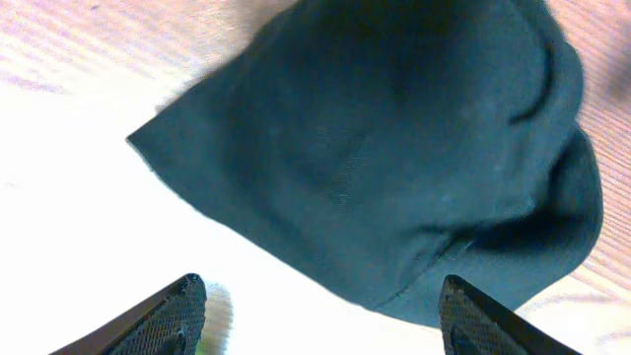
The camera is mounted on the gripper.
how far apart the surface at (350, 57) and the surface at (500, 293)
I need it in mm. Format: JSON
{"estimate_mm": 186}
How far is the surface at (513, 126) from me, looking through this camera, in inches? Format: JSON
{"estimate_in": 7.4}
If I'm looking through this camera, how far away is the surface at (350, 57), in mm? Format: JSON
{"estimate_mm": 178}
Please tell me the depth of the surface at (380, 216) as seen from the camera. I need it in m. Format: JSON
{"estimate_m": 0.202}
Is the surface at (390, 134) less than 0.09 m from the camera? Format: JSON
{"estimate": false}
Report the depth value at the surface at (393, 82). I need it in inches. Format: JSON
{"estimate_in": 7.0}
